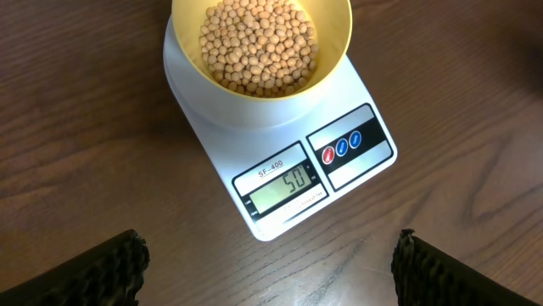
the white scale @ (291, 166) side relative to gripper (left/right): right
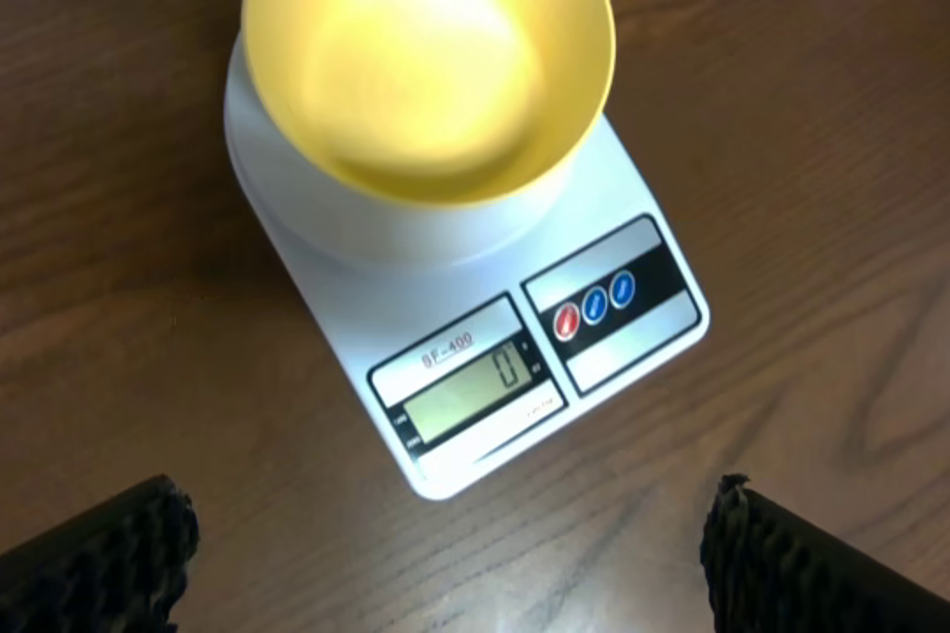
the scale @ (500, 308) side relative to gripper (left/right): right
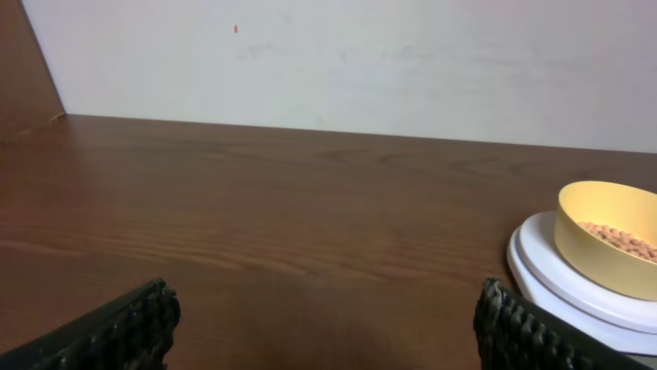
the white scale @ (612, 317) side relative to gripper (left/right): right
